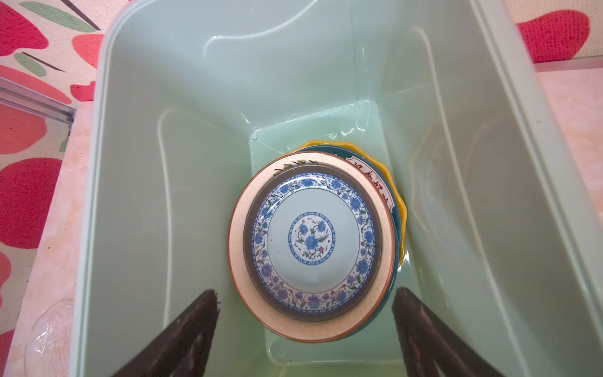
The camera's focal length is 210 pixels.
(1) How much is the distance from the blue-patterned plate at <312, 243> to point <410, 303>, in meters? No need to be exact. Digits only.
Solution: 0.16
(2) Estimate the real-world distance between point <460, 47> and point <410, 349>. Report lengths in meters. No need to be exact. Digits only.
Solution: 0.14
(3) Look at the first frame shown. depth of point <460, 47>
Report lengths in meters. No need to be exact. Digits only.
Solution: 0.11
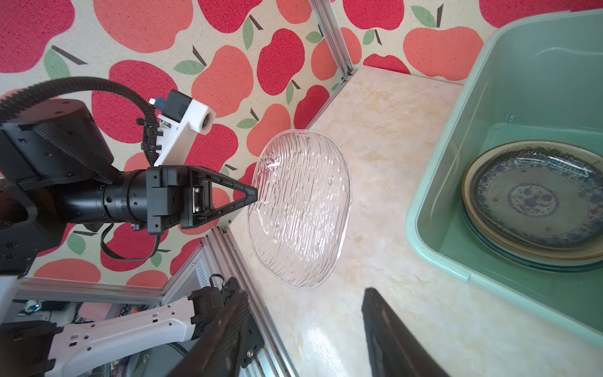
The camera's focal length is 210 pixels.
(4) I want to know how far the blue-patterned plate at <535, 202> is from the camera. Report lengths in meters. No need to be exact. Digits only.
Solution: 0.32
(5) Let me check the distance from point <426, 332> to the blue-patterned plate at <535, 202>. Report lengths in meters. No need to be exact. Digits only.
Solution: 0.26
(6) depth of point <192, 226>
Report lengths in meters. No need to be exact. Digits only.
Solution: 0.24
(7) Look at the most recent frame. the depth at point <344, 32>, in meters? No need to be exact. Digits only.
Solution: 0.68
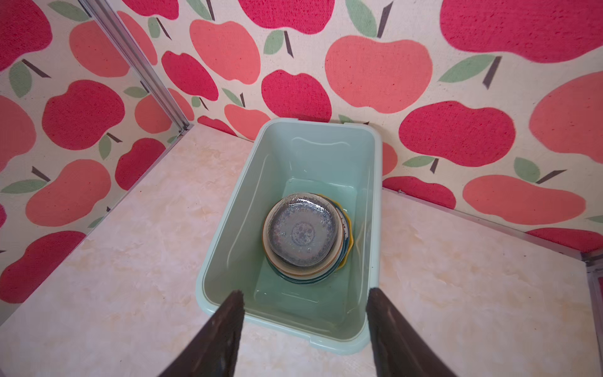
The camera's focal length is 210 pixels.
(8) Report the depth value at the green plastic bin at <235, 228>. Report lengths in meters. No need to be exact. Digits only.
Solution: 0.38
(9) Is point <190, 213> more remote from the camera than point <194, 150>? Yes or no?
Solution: No.
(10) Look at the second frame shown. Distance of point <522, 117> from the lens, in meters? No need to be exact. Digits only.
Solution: 0.41
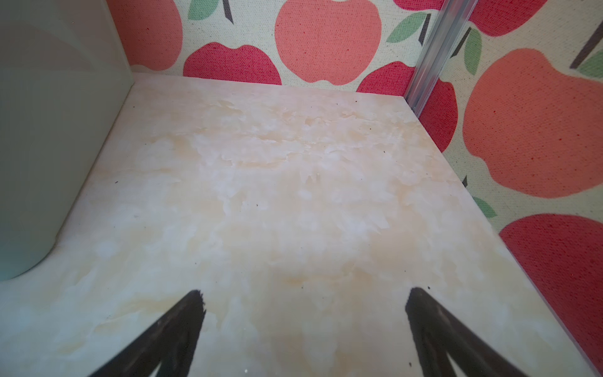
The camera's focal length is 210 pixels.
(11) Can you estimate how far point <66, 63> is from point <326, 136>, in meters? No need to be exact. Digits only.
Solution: 0.27
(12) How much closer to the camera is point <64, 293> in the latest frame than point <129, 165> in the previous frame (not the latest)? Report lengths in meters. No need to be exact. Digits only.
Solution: 0.55
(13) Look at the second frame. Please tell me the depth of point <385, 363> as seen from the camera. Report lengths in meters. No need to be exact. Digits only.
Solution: 0.07
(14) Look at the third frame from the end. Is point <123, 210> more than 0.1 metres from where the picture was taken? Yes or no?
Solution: Yes.
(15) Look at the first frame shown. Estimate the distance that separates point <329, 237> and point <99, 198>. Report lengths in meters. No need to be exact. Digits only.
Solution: 0.20
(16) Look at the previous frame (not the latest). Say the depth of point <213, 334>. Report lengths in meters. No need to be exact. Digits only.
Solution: 0.07
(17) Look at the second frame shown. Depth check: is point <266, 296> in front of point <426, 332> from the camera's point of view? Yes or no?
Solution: No.
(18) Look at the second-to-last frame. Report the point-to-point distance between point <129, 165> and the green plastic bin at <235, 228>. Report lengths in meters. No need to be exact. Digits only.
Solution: 0.57
